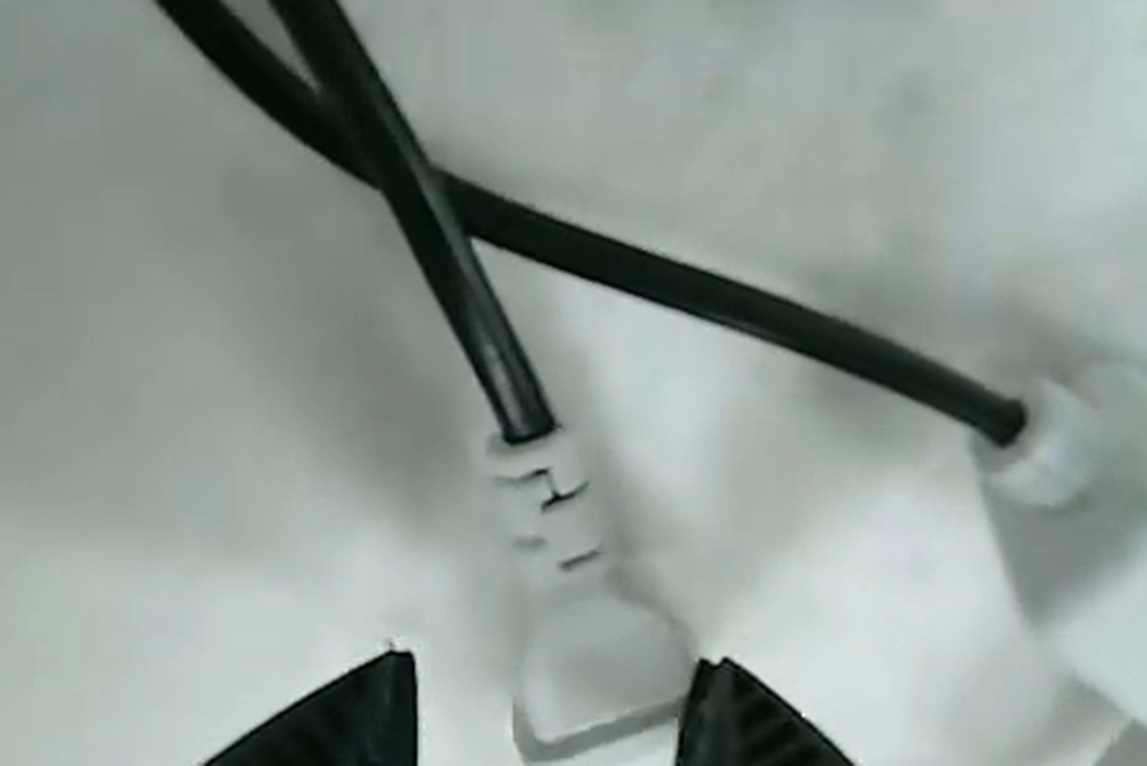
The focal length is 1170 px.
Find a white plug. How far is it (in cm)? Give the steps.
Pixel: (607, 666)
Endpoints: (582, 457), (610, 760)
Size in the image = sqrt((610 - 582)^2 + (760 - 457)^2) = 304 px
Real size: about 3.4 cm
Depth = focal length * real size / size in the image = 1170 * 3.4 / 304 = 13.1 cm
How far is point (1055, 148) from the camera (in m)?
0.107
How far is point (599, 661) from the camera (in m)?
0.127
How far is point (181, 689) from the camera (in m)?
0.144
